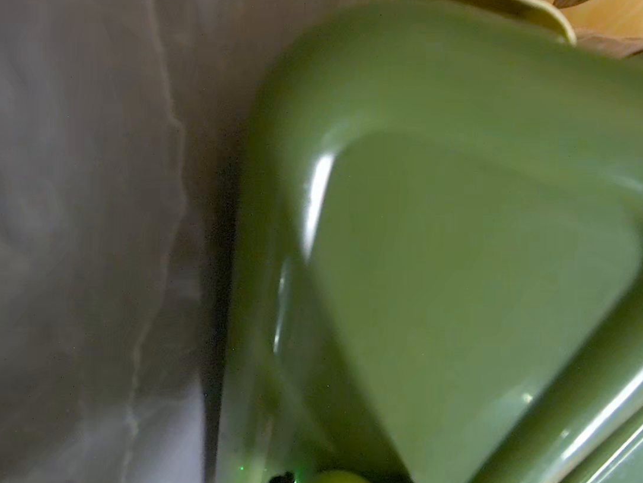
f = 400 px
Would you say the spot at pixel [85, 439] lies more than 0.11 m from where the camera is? no
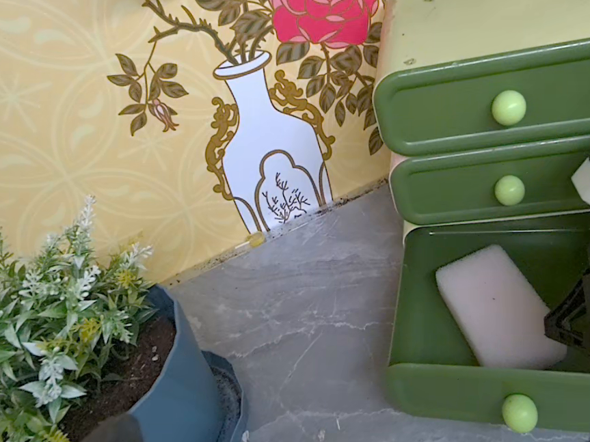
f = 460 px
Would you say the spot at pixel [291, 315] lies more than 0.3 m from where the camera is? yes
